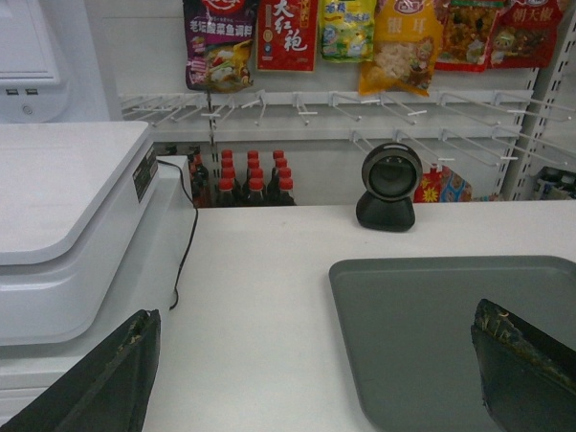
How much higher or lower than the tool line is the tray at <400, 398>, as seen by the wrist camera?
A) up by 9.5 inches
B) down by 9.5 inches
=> B)
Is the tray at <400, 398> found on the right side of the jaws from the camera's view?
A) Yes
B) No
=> A)
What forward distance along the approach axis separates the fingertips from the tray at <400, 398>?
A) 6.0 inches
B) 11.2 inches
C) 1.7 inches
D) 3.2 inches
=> A)
